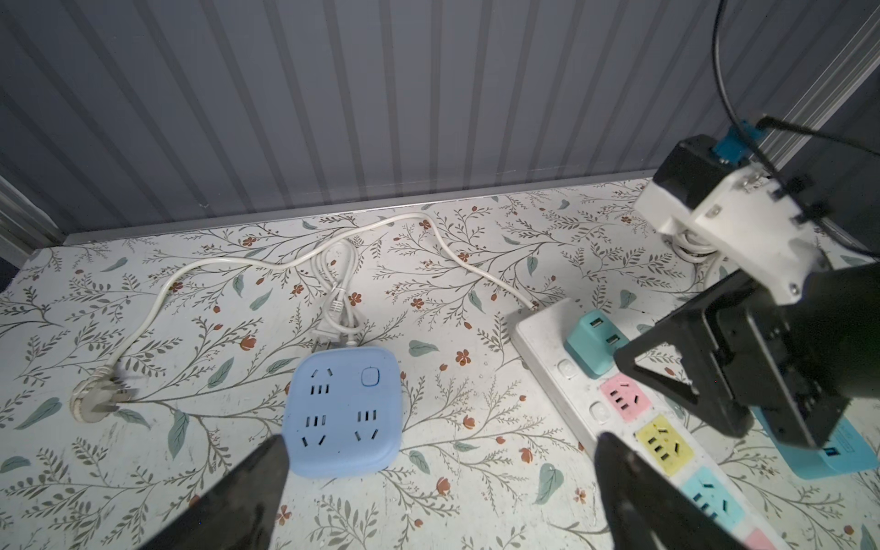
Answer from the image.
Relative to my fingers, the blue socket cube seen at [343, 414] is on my left.
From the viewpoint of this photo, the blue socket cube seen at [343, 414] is 26.2 cm away.
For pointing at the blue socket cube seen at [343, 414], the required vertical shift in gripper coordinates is down.
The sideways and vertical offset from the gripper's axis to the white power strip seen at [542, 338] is 10.5 cm to the right and 10.5 cm down.
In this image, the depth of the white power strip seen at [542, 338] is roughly 31.0 cm.
